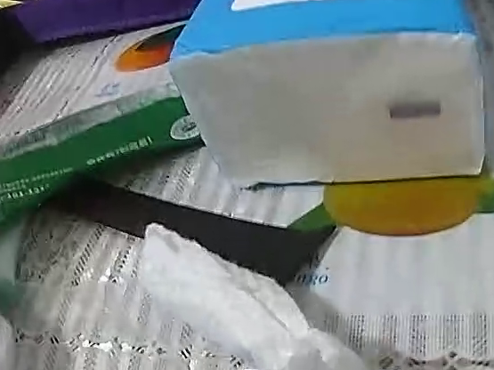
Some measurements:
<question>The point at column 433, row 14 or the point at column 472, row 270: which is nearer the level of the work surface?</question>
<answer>point at column 472, row 270</answer>
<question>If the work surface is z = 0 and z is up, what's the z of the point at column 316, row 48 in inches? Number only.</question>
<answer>2.0</answer>
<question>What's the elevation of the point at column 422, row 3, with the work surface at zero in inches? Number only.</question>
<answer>2.2</answer>
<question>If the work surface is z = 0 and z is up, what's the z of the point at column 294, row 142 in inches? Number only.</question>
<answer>0.7</answer>
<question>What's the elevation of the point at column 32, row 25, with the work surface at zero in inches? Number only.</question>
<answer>0.9</answer>
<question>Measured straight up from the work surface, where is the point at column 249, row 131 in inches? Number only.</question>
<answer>0.9</answer>
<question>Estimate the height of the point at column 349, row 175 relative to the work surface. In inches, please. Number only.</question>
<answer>0.0</answer>
